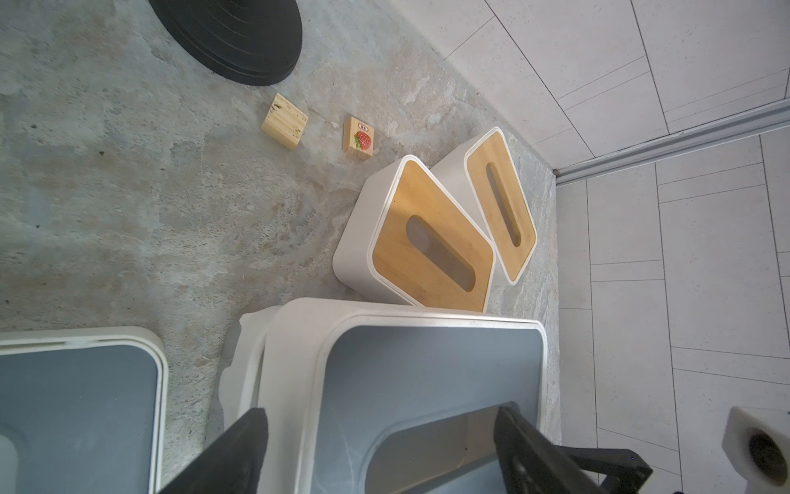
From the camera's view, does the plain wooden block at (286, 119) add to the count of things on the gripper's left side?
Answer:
yes
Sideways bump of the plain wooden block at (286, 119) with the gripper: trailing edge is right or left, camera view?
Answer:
right
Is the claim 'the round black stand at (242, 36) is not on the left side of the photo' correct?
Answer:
no
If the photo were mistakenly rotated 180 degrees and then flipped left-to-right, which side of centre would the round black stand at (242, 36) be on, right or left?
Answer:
left
